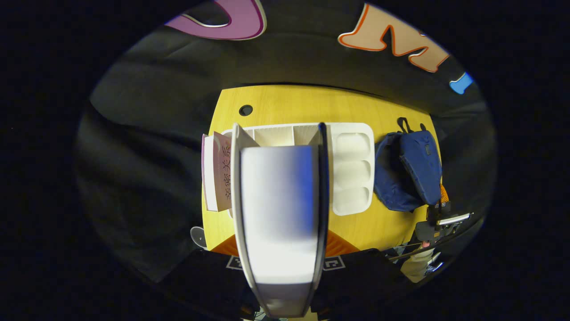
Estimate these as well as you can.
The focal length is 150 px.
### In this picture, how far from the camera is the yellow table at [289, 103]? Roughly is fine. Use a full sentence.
Along the camera's viewing axis, the yellow table at [289, 103] is 47 cm out.

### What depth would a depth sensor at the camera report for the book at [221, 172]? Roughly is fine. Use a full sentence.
Relative to the camera, the book at [221, 172] sits at a depth of 24 cm.

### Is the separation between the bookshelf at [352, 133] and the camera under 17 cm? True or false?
False

